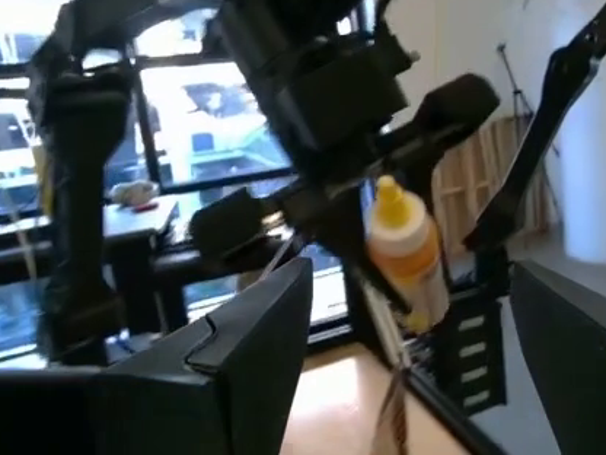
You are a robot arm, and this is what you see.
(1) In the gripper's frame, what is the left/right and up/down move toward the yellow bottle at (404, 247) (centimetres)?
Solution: 0.6 cm to the right; 3.7 cm down
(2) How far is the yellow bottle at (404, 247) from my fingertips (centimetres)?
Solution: about 10.0 cm
